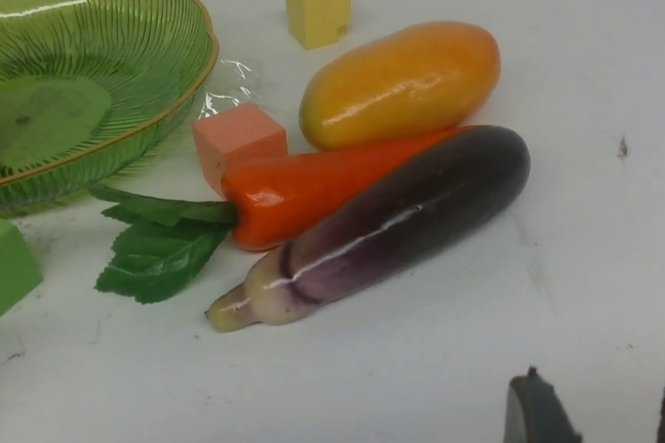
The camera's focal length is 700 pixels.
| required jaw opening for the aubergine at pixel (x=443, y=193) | 3.6 centimetres |
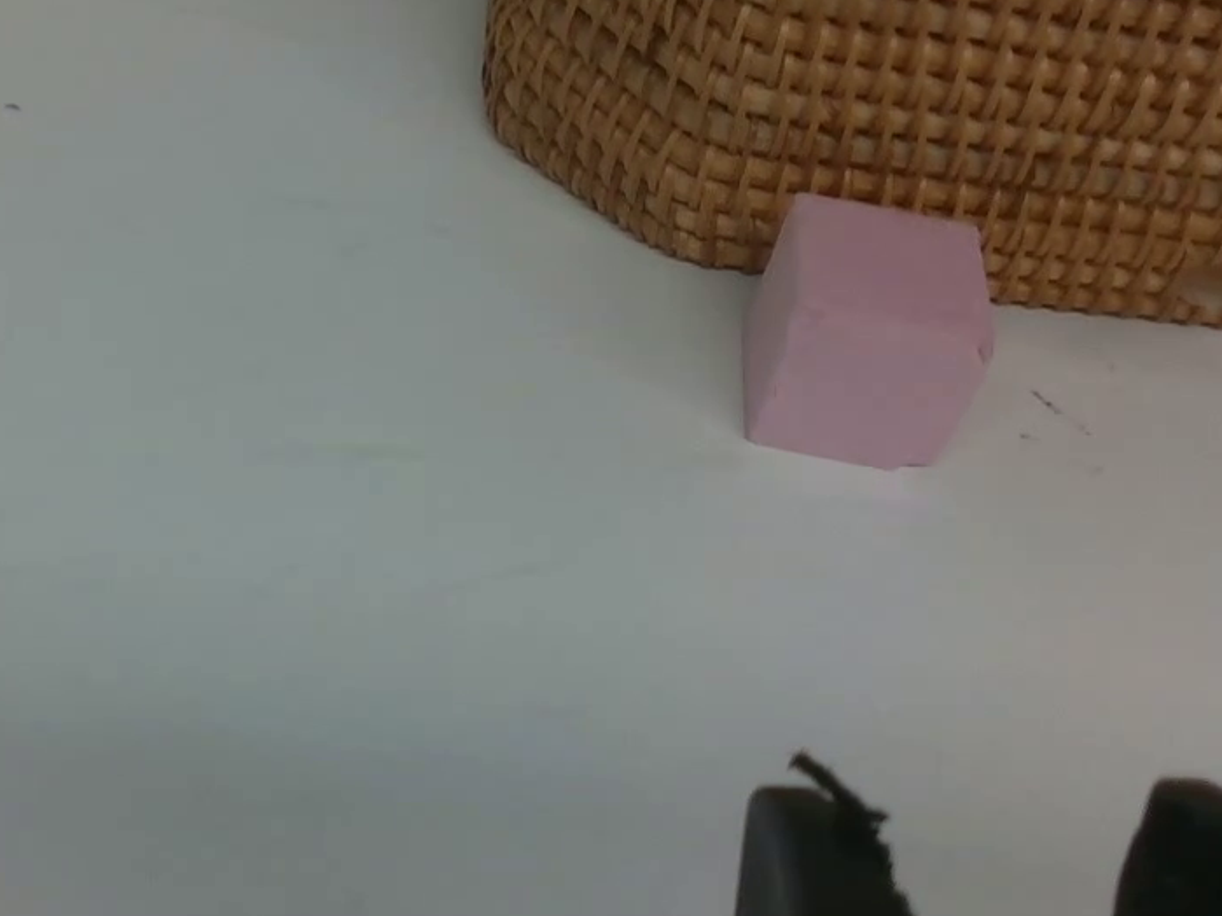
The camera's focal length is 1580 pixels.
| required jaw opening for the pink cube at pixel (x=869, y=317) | 4.5 centimetres |
